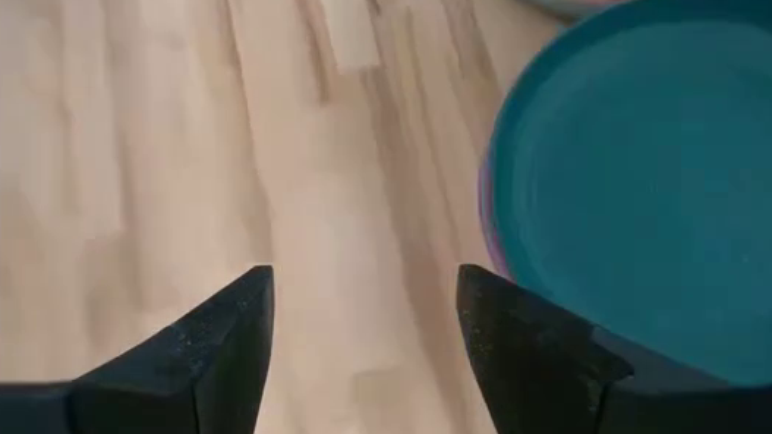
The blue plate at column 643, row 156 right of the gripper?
Yes.

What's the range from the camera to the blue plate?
241 mm.

